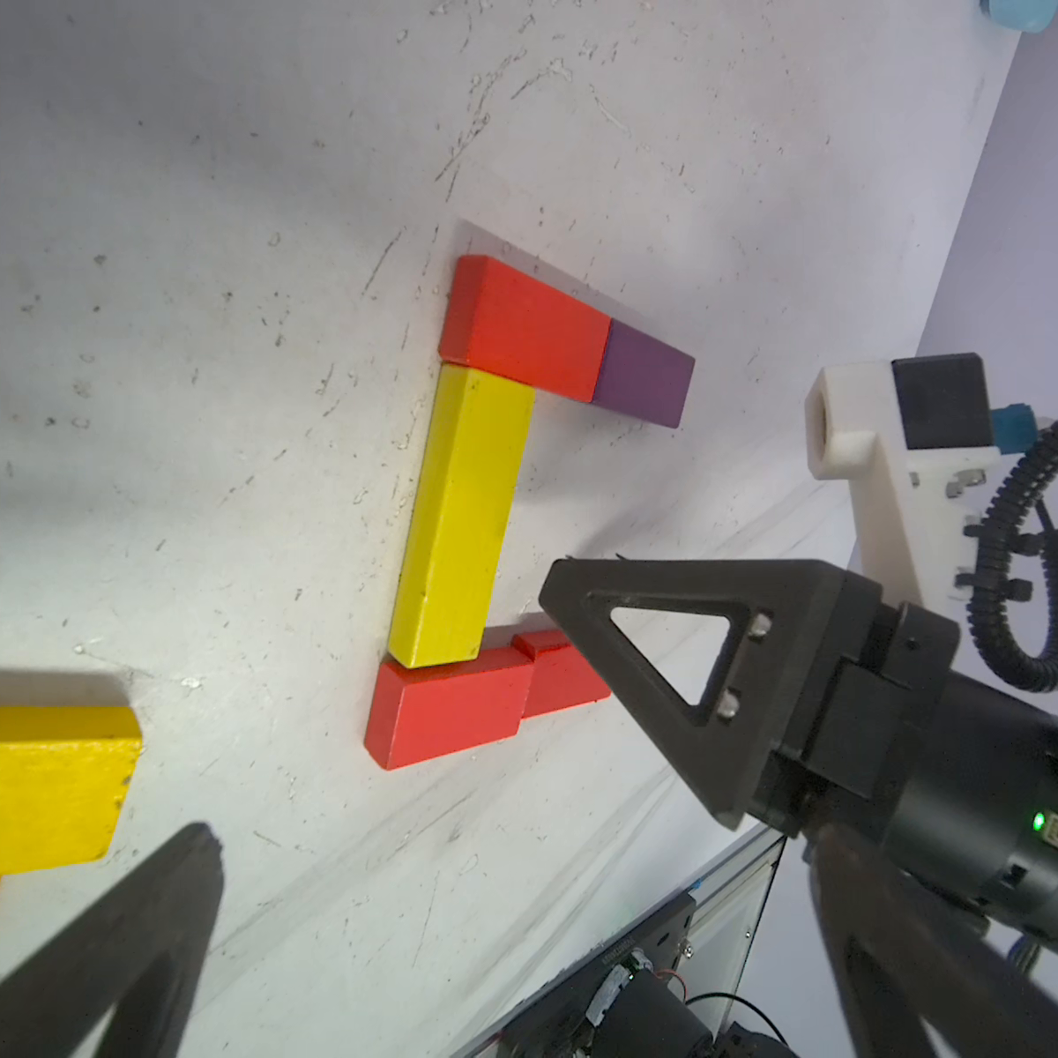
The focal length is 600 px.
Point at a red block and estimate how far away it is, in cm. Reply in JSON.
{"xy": [522, 332], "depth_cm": 18.2}
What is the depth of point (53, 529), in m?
0.127
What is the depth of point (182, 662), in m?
0.153
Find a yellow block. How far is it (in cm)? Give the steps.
Position in the image: (480, 413)
Endpoints: (426, 665), (490, 375)
Size in pixels = sqrt((490 - 426)**2 + (665 - 375)**2) = 297 px
Actual size ~ 8.8 cm
Depth = focal length * actual size / size in pixels = 600 * 8.8 / 297 = 17.8 cm
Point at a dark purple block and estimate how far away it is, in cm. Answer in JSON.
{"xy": [639, 383], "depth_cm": 22.9}
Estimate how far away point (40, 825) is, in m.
0.128
